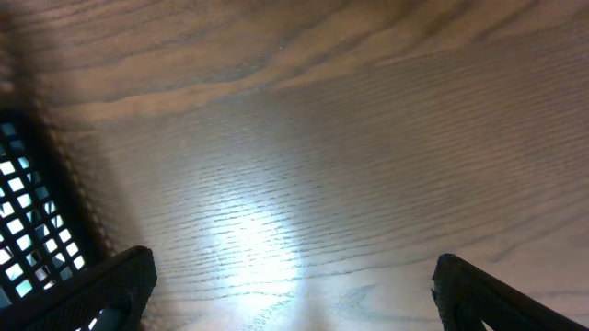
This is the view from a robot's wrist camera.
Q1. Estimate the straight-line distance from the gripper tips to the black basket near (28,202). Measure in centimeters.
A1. 22.4

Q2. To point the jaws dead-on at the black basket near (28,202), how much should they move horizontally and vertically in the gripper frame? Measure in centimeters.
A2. left: 19.1 and down: 4.3

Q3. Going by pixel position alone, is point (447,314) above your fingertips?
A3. no

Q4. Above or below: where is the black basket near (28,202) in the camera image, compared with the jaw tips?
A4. above

